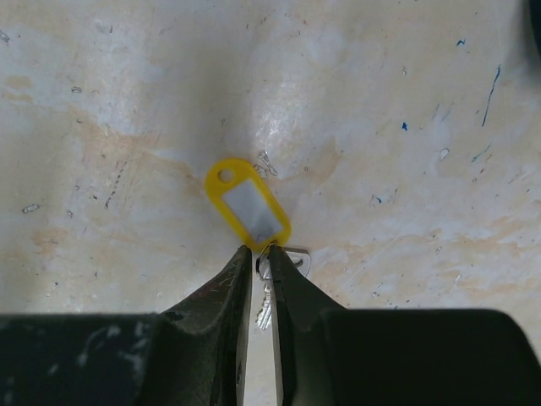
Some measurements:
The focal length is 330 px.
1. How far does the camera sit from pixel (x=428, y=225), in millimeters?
Around 165 millimeters
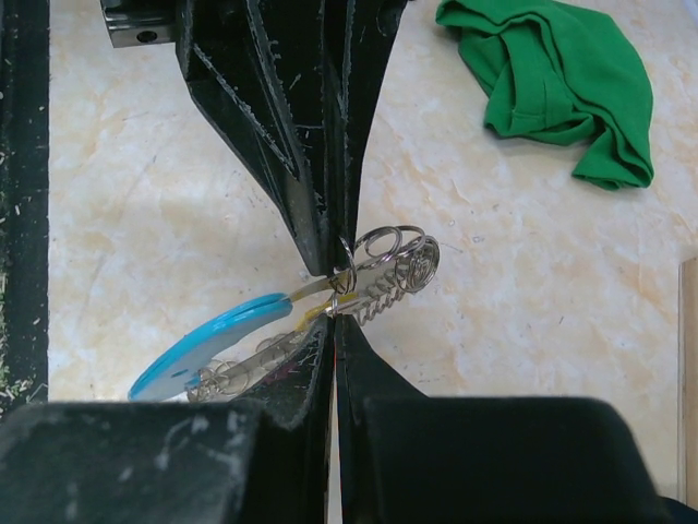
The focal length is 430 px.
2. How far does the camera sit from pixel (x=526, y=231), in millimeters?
Around 361 millimeters
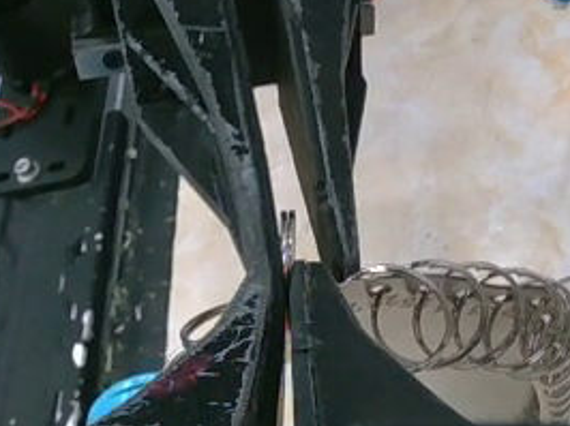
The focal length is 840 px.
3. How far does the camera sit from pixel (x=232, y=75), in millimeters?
Around 160 millimeters
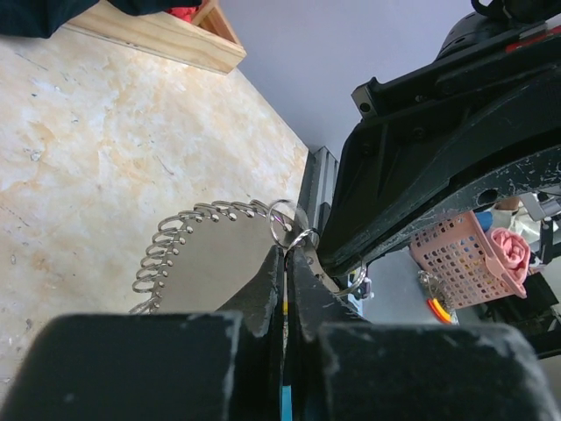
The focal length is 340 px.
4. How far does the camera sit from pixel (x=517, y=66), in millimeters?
Around 137 millimeters
